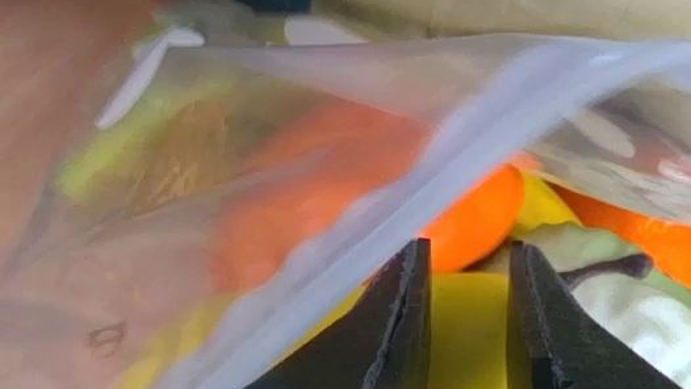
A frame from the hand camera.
Question: What's the range from the camera to the spot at pixel (21, 263) in centimeters? Digits only.
Answer: 32.9

Question: Estimate the camera's range to the spot at pixel (369, 348). In centimeters, please. Digits only.
Answer: 9.8

Question: How far does the camera sit from the spot at pixel (16, 354) in centimeters? Digits only.
Answer: 33.0

Question: ok so the spot at pixel (603, 348) and the spot at pixel (354, 38), which one is further away from the camera in this shot
Answer: spot at pixel (354, 38)

Question: In this picture, how far from the camera is the spot at pixel (523, 266) in centimeters? Digits only.
Answer: 12.9

Question: Camera-to-spot at pixel (57, 143) range in centimeters? Digits only.
Answer: 32.4

